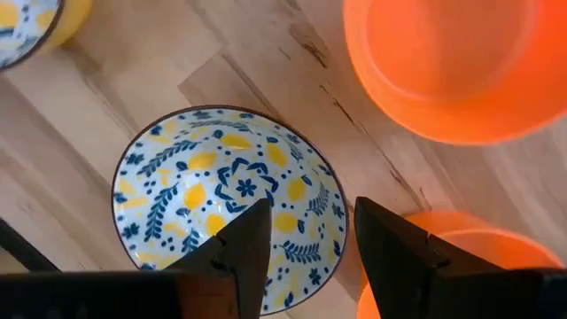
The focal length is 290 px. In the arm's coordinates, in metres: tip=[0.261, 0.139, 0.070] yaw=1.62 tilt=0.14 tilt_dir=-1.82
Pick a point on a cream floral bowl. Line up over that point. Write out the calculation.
Cream floral bowl: pixel (215, 159)
Where the gripper would land: (321, 174)
Error right in the picture ≈ -0.067 m
Error up in the picture ≈ -0.004 m
Picture right, in the arm's axes = (cos(yaw), sin(yaw)) = (cos(1.62), sin(1.62)) = (-0.049, 0.999)
Picture up, in the arm's axes = (-sin(yaw), cos(yaw)) = (-0.999, -0.049)
Move = error right × picture right + error up × picture up = -0.067 × (-0.049, 0.999) + (-0.004) × (-0.999, -0.049) = (0.007, -0.067) m
Target = tip + move = (0.261, 0.139) + (0.007, -0.067) = (0.268, 0.072) m
Distance to move = √(0.007² + (-0.067)²) = 0.067 m
Lined up to begin with (within 0.02 m)? 0.067 ≥ 0.02, so no
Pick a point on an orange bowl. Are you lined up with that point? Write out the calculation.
Orange bowl: pixel (459, 61)
Where the gripper would land: (321, 174)
Error right in the picture ≈ 0.074 m
Error up in the picture ≈ 0.055 m
Picture right, in the arm's axes = (cos(yaw), sin(yaw)) = (cos(1.62), sin(1.62)) = (-0.049, 0.999)
Picture up, in the arm's axes = (-sin(yaw), cos(yaw)) = (-0.999, -0.049)
Move = error right × picture right + error up × picture up = 0.074 × (-0.049, 0.999) + 0.055 × (-0.999, -0.049) = (-0.059, 0.071) m
Target = tip + move = (0.261, 0.139) + (-0.059, 0.071) = (0.202, 0.210) m
Distance to move = √((-0.059)² + 0.071²) = 0.092 m
Lined up (within 0.02 m)? 0.092 ≥ 0.02, so no
